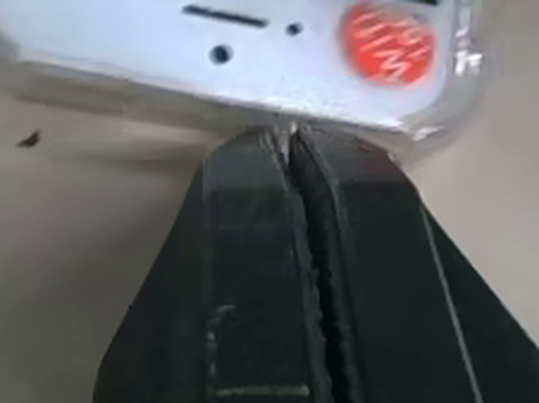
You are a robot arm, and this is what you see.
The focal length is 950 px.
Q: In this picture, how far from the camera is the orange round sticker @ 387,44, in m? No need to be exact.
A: 0.11 m.
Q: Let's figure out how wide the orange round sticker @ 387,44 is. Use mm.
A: About 11 mm, judging by the image.
